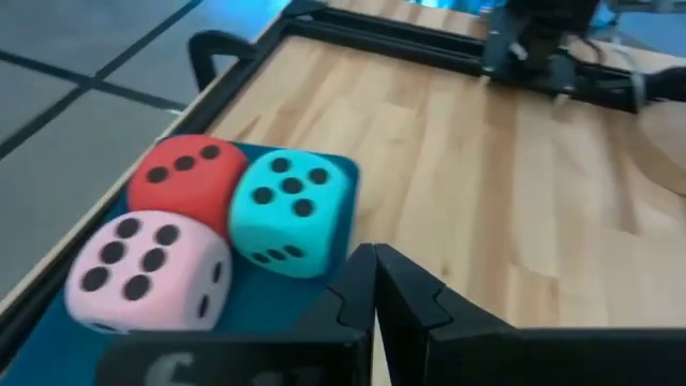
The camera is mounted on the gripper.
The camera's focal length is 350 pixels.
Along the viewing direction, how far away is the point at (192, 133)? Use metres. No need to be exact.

0.40

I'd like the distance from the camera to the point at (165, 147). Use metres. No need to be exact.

0.29

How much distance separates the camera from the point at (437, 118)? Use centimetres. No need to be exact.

45

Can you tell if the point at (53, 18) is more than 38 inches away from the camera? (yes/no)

yes

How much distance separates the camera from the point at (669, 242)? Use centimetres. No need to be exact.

35

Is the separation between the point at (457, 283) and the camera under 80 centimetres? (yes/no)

yes

